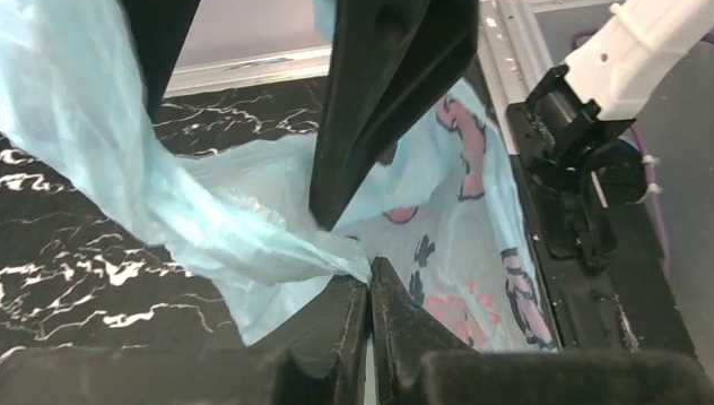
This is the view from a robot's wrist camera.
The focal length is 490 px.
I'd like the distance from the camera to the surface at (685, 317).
18.1 inches.
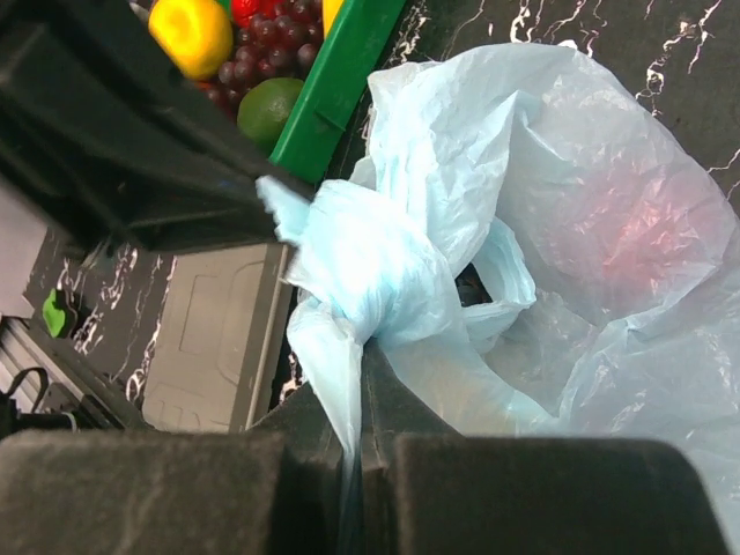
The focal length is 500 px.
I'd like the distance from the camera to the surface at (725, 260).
8.1 inches.
